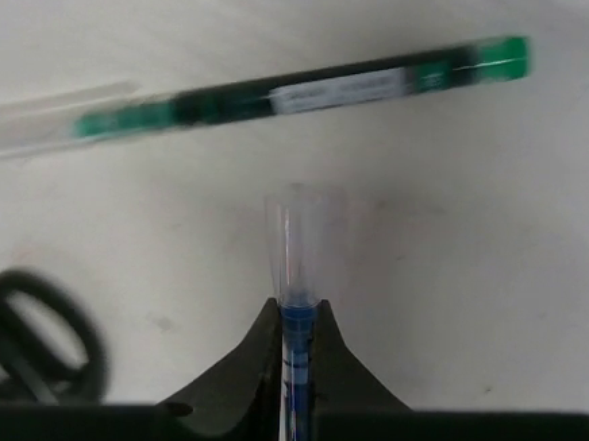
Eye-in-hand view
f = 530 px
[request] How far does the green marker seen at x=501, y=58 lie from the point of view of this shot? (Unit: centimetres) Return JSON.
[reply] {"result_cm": 11.9}
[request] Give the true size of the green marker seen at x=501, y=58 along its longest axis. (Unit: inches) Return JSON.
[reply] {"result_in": 4.6}
